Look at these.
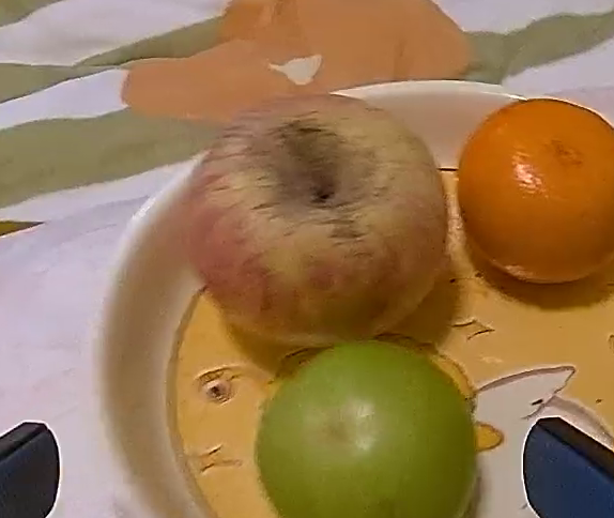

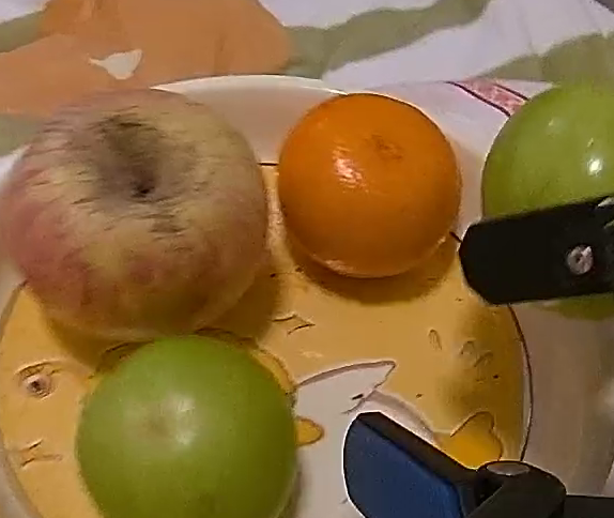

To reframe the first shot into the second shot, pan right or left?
right
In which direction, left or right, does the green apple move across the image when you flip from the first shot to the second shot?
left
